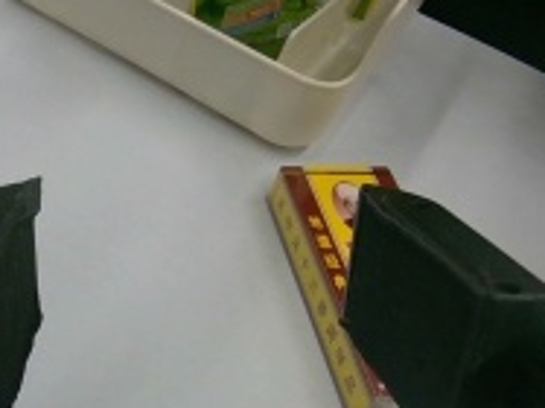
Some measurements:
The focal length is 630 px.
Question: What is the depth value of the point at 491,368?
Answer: 0.086 meters.

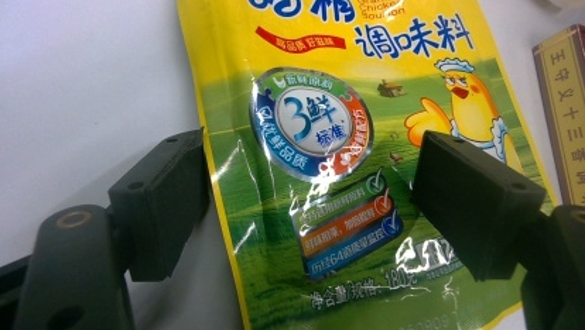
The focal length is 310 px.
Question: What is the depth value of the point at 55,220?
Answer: 0.061 meters.

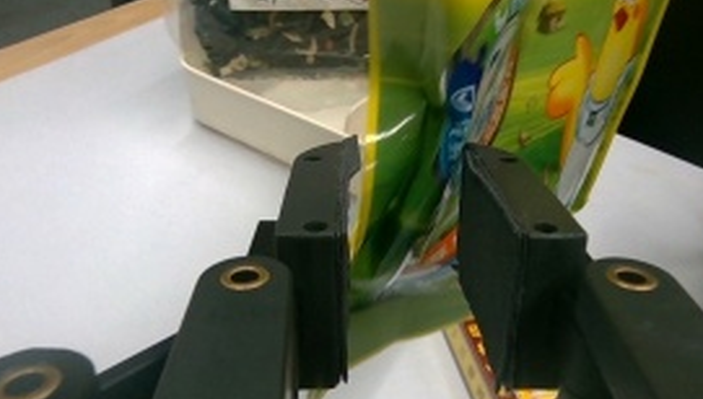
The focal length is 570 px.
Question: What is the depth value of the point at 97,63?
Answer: 0.465 meters.

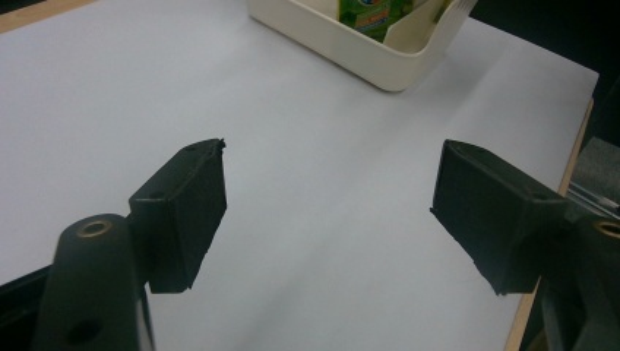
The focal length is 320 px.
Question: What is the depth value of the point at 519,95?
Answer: 0.342 meters.

